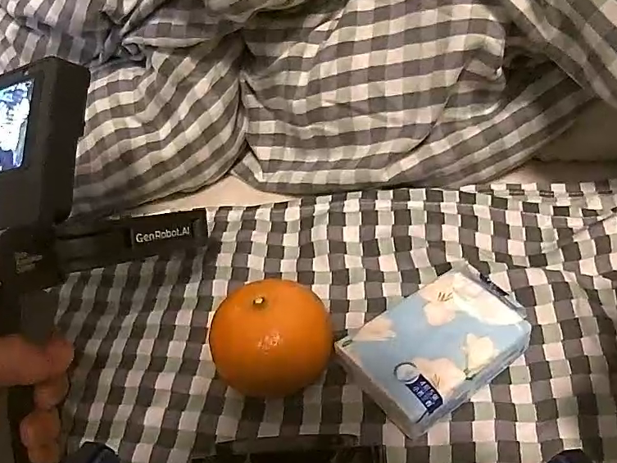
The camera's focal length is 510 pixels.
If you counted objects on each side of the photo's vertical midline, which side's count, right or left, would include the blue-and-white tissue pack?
right
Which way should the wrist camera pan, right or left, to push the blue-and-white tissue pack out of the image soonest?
left
